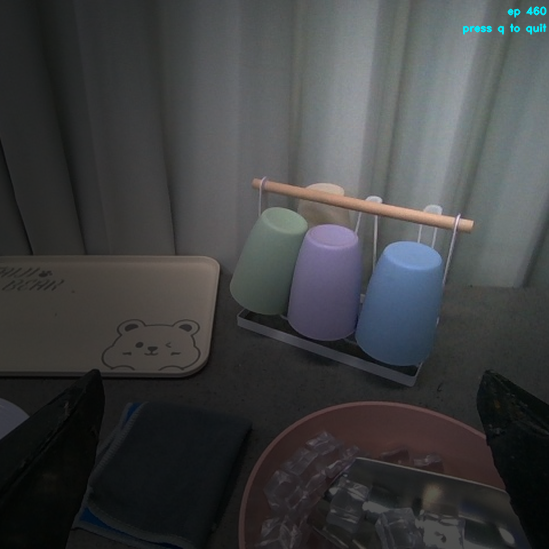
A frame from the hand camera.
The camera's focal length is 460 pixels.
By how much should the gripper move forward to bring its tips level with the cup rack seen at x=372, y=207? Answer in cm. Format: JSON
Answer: {"answer_cm": 40.8}
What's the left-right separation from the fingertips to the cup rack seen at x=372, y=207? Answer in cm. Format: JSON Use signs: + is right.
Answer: {"right_cm": 13.4}
